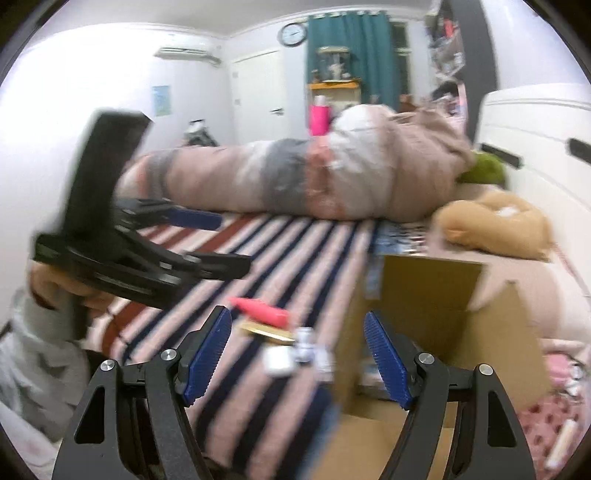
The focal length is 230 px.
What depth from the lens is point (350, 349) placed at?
18.6 centimetres

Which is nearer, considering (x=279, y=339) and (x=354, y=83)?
(x=279, y=339)

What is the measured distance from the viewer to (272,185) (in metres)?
0.690

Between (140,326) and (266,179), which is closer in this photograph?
(140,326)

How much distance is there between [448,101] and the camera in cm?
135.6

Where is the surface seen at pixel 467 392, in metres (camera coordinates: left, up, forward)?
(-0.068, -0.055, 0.057)

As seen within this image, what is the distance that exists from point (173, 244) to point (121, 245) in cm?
60.1

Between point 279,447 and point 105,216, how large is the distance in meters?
0.298

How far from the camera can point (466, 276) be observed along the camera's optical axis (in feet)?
0.648

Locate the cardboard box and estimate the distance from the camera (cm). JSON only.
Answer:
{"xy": [425, 307], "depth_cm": 24.0}

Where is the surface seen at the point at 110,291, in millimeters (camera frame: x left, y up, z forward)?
(109, -23, 101)

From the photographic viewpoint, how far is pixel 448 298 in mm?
220

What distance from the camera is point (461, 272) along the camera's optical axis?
198 millimetres

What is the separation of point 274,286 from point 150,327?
10.90 inches

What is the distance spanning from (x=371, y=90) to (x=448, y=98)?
1.100 metres

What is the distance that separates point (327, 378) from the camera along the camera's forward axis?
278mm

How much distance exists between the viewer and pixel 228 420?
0.233m

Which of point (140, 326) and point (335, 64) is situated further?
point (335, 64)
